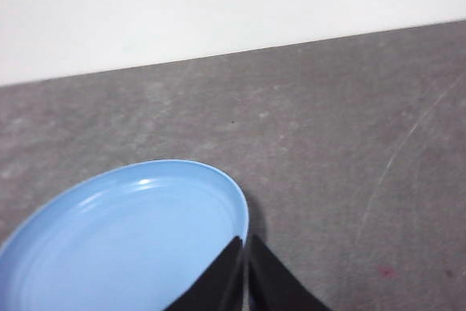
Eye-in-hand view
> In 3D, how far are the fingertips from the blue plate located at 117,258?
About 7.8 in straight-line.
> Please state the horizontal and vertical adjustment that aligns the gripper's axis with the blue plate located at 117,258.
Move 4.0 in to the left and 4.1 in down.
